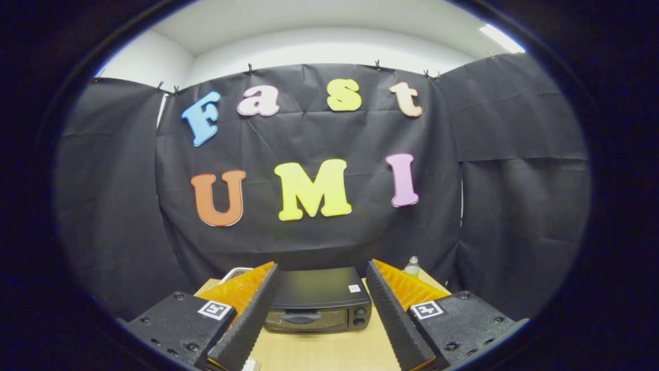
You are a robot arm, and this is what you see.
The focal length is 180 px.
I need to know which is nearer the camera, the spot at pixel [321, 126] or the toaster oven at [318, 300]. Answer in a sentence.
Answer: The nearer one is the toaster oven at [318, 300].
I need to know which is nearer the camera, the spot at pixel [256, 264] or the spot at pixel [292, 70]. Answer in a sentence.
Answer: The nearer one is the spot at pixel [256, 264].
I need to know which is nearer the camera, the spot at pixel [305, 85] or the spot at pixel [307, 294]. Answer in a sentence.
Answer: The nearer one is the spot at pixel [307, 294].
